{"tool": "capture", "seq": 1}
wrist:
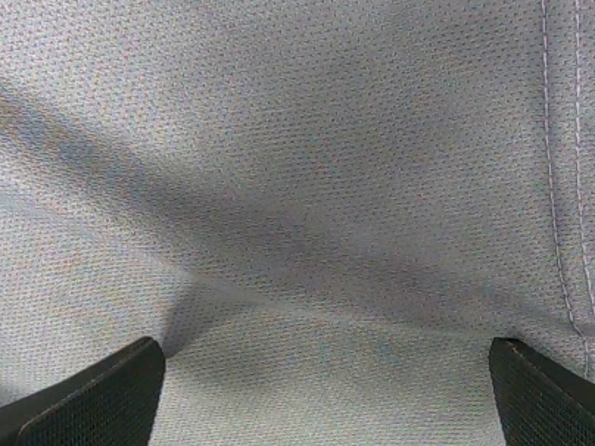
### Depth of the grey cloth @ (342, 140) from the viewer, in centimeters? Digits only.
12.9

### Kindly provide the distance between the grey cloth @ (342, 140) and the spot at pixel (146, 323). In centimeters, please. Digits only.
7.2

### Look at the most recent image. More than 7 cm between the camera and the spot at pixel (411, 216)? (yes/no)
yes

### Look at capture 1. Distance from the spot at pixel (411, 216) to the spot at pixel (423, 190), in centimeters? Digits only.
0.7

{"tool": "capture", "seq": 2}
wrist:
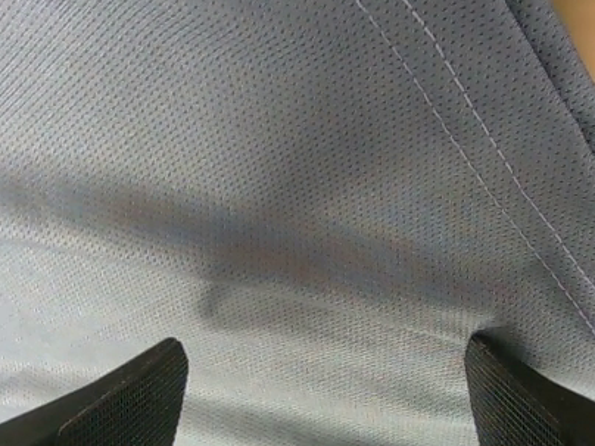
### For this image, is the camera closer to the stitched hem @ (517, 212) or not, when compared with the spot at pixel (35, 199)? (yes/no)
yes

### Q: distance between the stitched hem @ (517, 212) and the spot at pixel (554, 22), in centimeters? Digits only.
3.9

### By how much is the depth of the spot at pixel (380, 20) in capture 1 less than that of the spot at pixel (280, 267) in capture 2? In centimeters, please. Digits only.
2.5

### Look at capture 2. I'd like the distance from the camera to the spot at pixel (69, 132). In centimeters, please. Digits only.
13.4

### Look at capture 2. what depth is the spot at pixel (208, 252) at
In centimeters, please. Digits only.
14.5

